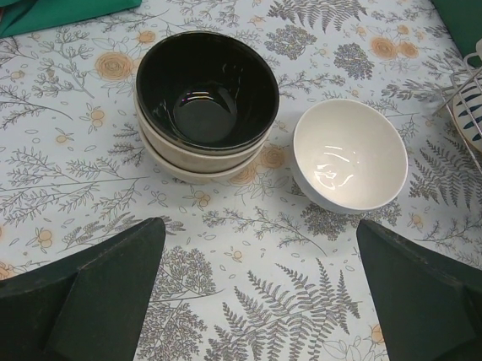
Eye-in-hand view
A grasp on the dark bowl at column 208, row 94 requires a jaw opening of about 111 millimeters.
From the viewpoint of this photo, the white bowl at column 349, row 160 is 356 millimeters away.
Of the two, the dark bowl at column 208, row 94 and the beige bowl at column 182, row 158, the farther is the dark bowl.
